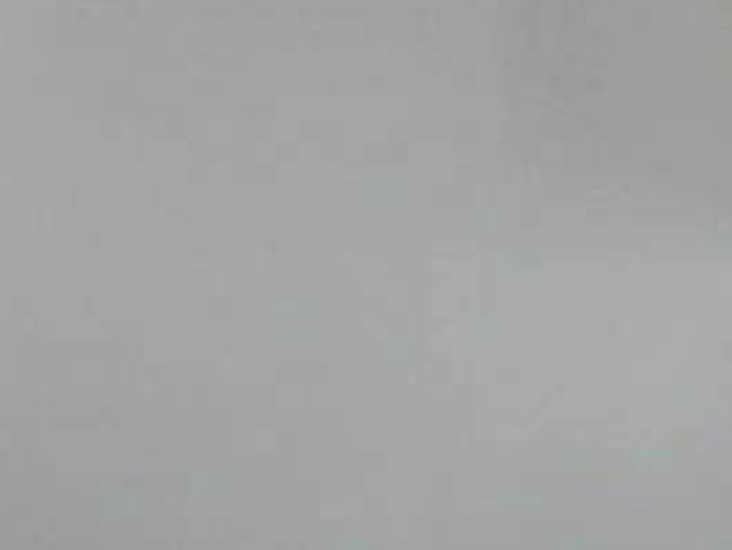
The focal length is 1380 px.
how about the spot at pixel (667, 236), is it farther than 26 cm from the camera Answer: yes
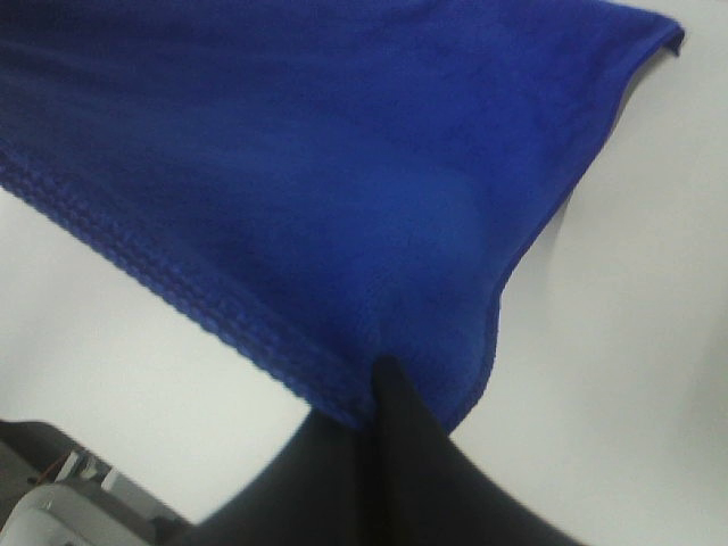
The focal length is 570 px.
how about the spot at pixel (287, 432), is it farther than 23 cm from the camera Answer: yes
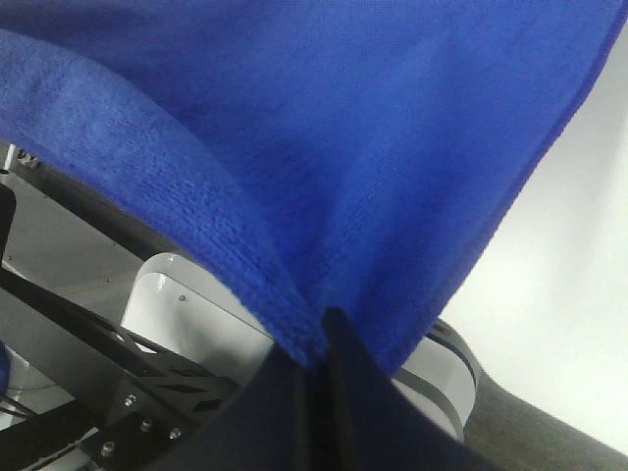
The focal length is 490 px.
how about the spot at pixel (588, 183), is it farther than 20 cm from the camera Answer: yes
